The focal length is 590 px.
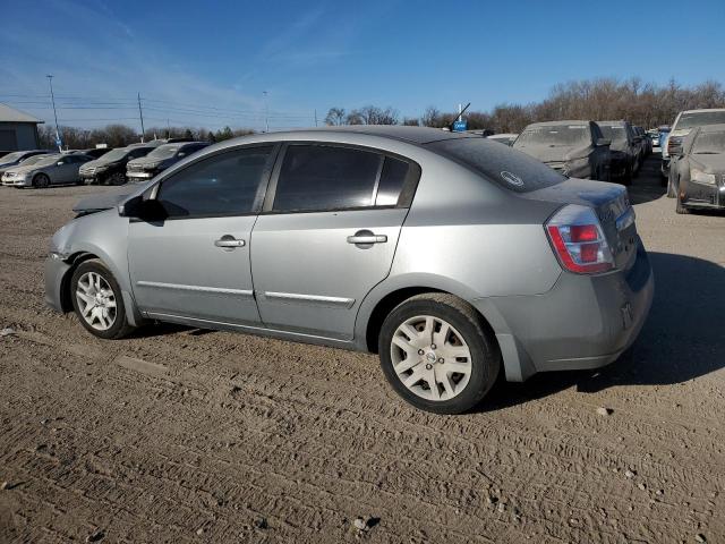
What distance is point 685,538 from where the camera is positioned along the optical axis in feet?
7.68

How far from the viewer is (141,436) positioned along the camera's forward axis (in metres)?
3.29

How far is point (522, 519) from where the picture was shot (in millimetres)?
2506

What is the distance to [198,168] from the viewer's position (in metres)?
4.29

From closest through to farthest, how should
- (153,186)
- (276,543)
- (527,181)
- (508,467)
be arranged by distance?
1. (276,543)
2. (508,467)
3. (527,181)
4. (153,186)

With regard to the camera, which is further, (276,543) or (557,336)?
(557,336)

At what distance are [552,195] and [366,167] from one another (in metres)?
1.10

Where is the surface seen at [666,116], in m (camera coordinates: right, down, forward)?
(34.44, -17.64, 67.19)

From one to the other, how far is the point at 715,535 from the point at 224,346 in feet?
11.2

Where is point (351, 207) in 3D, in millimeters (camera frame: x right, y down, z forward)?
(-65, -384, 3557)

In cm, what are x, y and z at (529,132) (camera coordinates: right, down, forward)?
(373, -312, 1324)

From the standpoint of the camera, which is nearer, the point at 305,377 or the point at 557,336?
the point at 557,336

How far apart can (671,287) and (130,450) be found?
4950mm

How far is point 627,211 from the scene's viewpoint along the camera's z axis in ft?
12.2

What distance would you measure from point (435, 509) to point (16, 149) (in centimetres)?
7211

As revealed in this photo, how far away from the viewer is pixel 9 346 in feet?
15.8

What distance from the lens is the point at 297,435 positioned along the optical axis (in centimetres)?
326

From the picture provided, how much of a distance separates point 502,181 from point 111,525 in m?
2.61

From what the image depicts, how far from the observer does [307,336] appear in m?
3.85

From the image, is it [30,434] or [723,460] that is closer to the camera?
[723,460]

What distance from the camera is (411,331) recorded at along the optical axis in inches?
134

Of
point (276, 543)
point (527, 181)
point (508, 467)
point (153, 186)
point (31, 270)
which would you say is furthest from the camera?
point (31, 270)

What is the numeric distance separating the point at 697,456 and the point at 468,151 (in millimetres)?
2089
